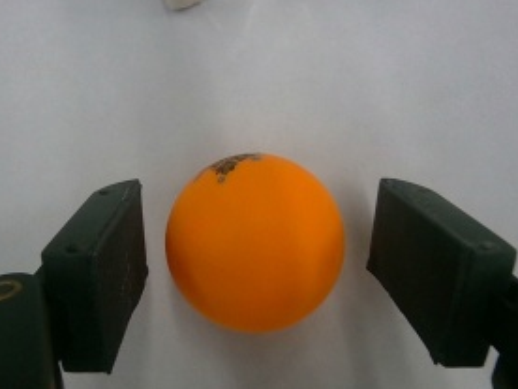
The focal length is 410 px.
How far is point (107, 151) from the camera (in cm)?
12.3
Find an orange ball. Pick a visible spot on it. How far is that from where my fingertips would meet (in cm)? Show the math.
Where the fingertips would meet: at (262, 241), depth ≈ 11.2 cm
Orange ball: at (254, 239), depth ≈ 8.5 cm
Forward = object depth - fingertip depth = 8.5 - 11.2 = -2.7 cm
Right of the fingertips ≈ -0.4 cm
Down from the fingertips ≈ -0.2 cm
Distance = √(forward² + right² + down²) = √((-2.7)² + (-0.4)² + (-0.2)²) = 2.7 cm
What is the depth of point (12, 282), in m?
0.07
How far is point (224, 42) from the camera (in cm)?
12.6
